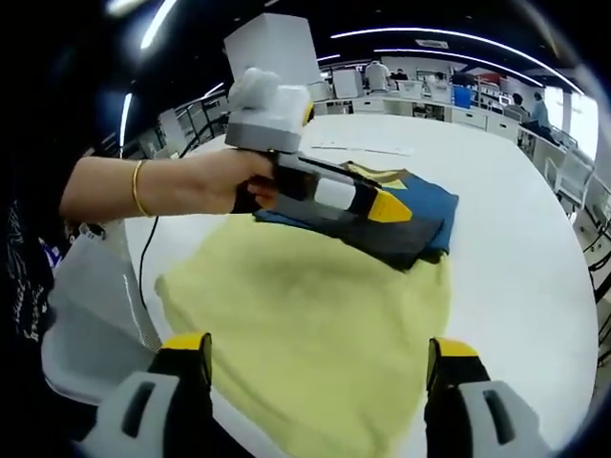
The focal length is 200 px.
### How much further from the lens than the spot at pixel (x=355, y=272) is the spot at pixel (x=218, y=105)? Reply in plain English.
4.011 metres, approximately.

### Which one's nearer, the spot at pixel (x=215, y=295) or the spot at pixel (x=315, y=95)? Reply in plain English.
The spot at pixel (x=215, y=295) is in front.

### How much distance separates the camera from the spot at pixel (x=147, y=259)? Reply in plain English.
I'd say 0.330 metres.

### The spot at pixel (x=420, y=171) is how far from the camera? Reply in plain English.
About 0.337 metres.

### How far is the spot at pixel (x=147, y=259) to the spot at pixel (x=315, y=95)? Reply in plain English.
roughly 2.793 metres

